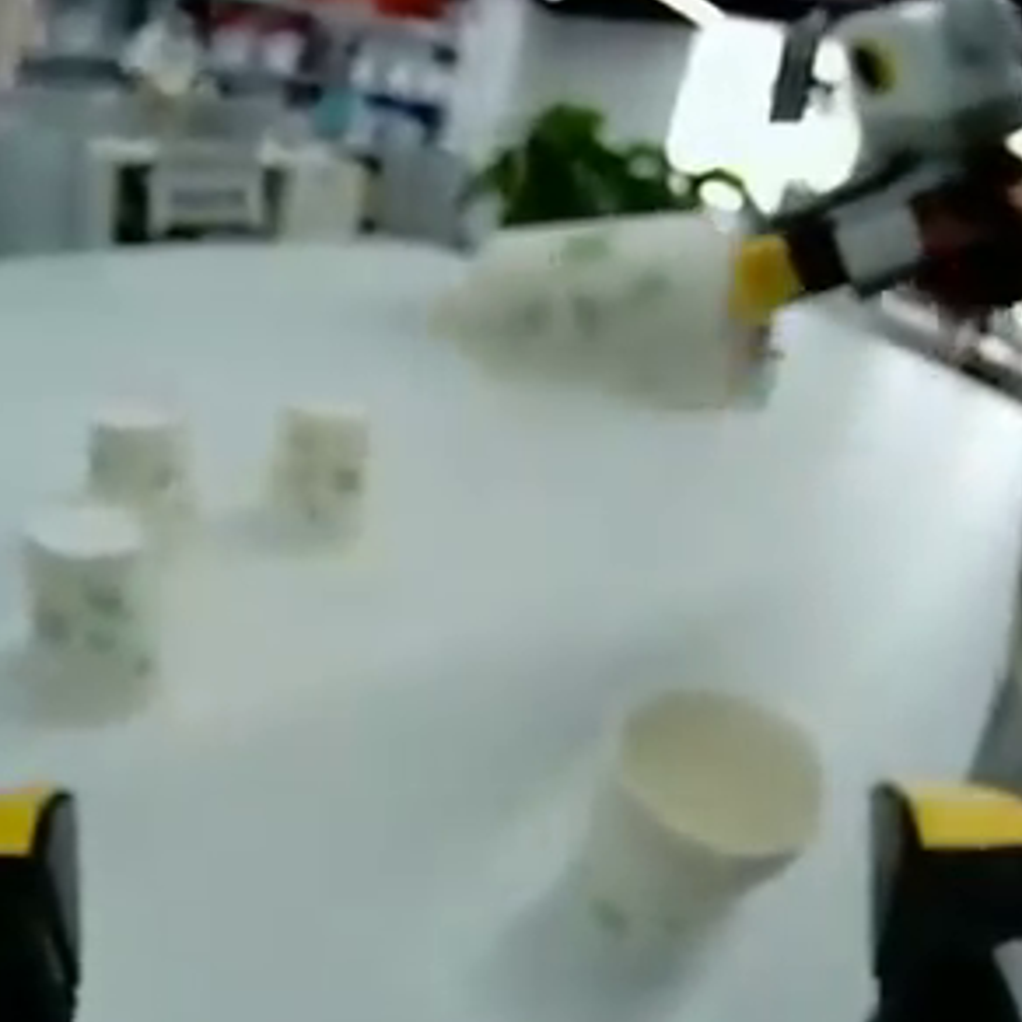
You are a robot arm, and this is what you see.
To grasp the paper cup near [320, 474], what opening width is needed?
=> 5.3 cm
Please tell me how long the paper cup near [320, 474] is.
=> 7.6 cm
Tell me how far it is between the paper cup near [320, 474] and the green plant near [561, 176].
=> 52.1 cm
